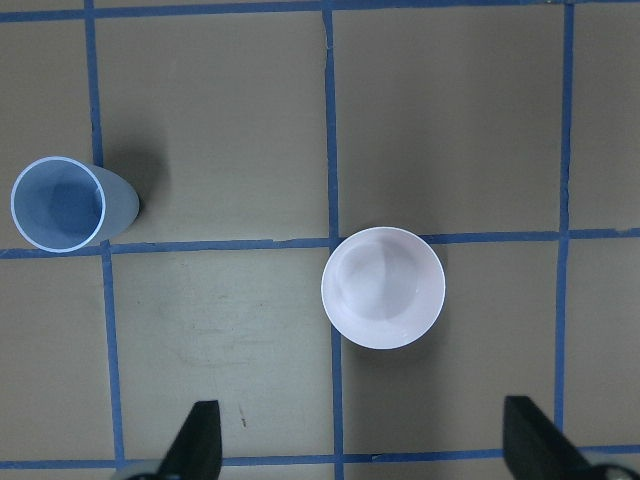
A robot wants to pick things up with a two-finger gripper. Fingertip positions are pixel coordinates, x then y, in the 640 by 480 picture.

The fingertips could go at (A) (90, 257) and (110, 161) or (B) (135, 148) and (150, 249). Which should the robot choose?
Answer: A

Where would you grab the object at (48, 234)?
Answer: [[71, 153], [78, 254]]

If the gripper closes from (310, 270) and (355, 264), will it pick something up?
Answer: Yes

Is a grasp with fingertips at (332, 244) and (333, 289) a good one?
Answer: No

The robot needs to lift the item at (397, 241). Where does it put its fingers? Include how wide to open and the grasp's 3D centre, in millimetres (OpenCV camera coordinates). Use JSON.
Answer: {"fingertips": [[391, 281], [458, 285]], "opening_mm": 68, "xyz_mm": [104, 42, 470]}

